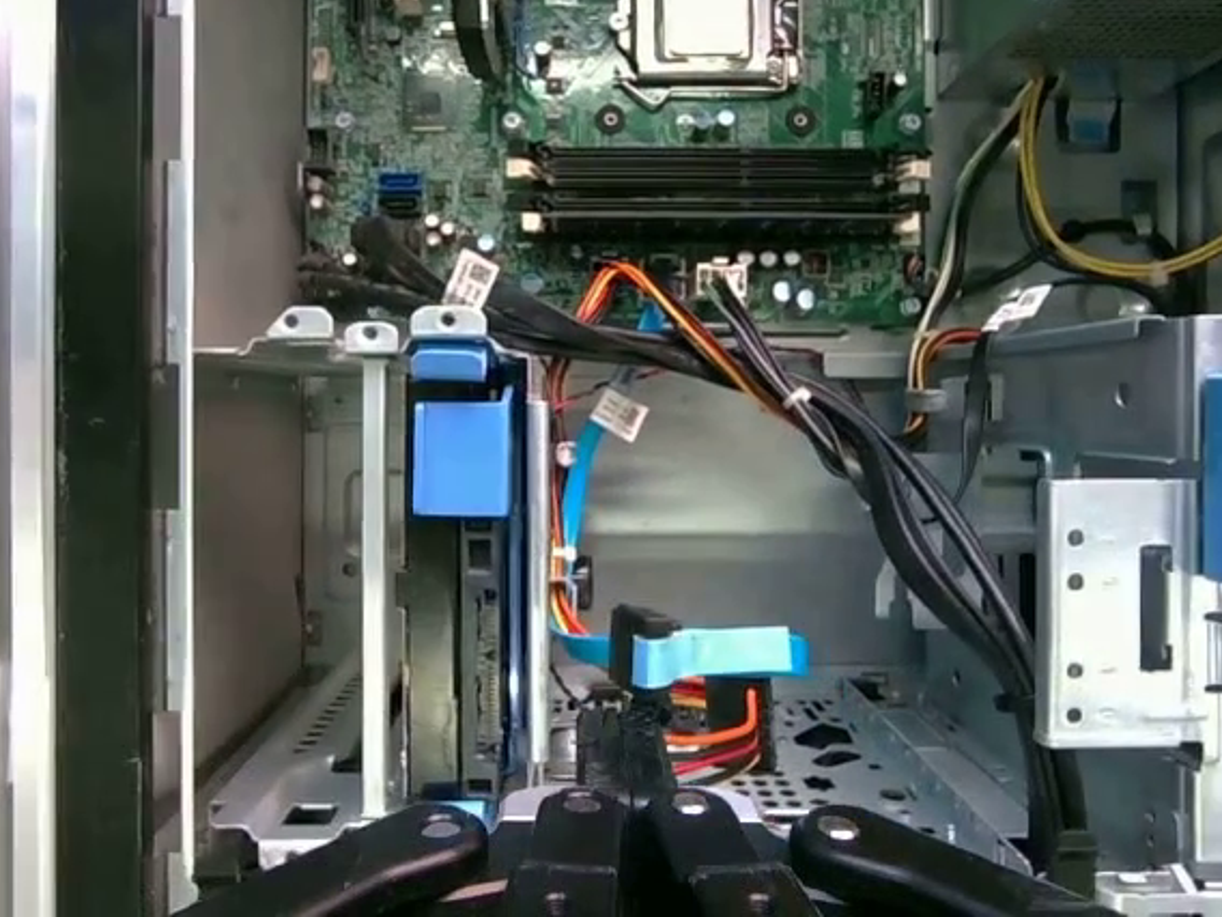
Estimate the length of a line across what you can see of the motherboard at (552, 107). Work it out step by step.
Actual size ≈ 24.2 cm
Edge pixels: (308, 107), (924, 107)
Apparent size = 924 - 308 = 616 px
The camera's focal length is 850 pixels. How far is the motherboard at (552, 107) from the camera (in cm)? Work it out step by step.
Depth = focal length * actual size / apparent size = 850 * 24.2 / 616 = 33.4 cm
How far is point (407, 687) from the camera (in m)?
0.199
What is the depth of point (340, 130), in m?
0.332
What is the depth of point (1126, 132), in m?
0.344
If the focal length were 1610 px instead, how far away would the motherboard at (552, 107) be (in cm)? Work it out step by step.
Depth = focal length * actual size / apparent size = 1610 * 24.2 / 616 = 63.2 cm
